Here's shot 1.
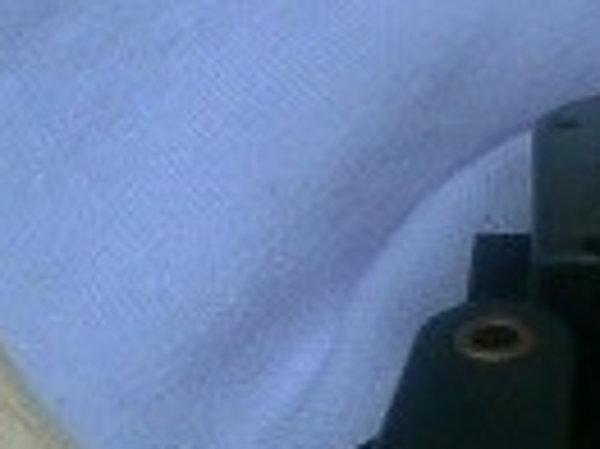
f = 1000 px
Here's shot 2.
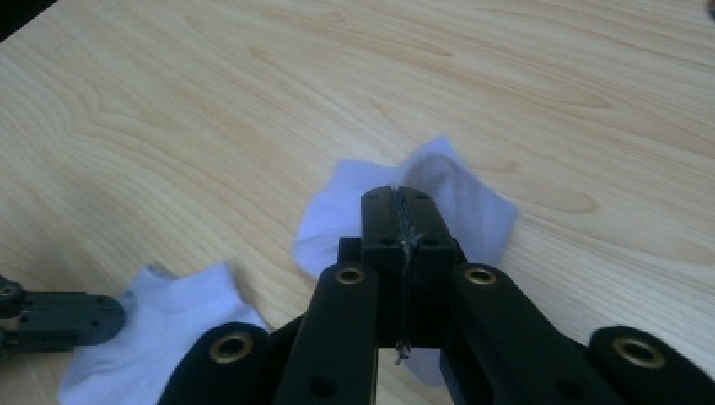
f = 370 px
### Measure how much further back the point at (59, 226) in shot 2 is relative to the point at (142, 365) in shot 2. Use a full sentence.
Depth-wise, the point at (59, 226) in shot 2 exceeds the point at (142, 365) in shot 2 by 6.0 centimeters.

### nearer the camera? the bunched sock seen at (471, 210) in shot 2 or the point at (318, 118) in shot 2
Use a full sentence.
Between the bunched sock seen at (471, 210) in shot 2 and the point at (318, 118) in shot 2, the one that comes first in depth is the bunched sock seen at (471, 210) in shot 2.

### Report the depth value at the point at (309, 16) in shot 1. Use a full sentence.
The z-distance from the camera to the point at (309, 16) in shot 1 is 11.0 centimeters.

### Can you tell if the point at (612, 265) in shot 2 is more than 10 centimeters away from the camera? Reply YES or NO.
YES

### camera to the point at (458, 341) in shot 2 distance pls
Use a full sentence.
The point at (458, 341) in shot 2 appears at a camera distance of 7.2 centimeters.

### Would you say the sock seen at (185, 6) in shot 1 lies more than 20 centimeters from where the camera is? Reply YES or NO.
NO

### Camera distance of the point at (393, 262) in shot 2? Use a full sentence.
The point at (393, 262) in shot 2 appears at a camera distance of 7.8 centimeters.

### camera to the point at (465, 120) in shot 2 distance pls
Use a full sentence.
From the lens, the point at (465, 120) in shot 2 is about 21.7 centimeters away.

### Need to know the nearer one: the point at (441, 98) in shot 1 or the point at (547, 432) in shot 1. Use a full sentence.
Looking at the point at (441, 98) in shot 1 and the point at (547, 432) in shot 1, the camera sits closer to the point at (547, 432) in shot 1.

